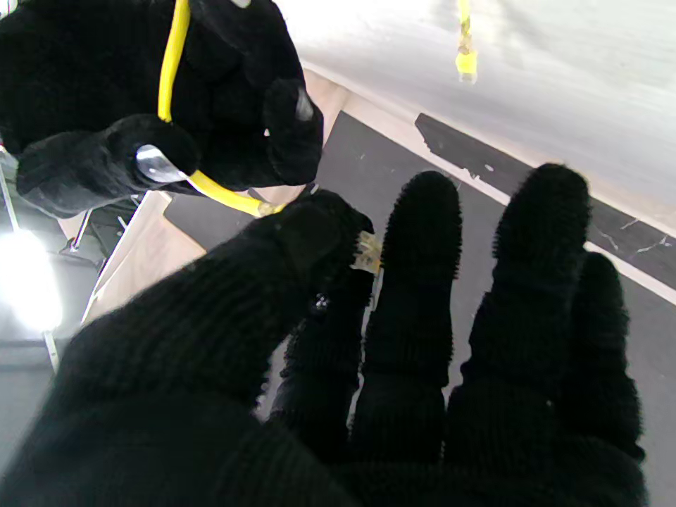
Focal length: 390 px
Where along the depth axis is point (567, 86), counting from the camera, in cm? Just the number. 25
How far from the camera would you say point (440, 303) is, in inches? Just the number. 4
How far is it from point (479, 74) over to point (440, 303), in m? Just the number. 0.28
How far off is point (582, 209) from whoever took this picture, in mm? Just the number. 88
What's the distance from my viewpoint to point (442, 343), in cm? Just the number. 10
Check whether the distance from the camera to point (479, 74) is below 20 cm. no
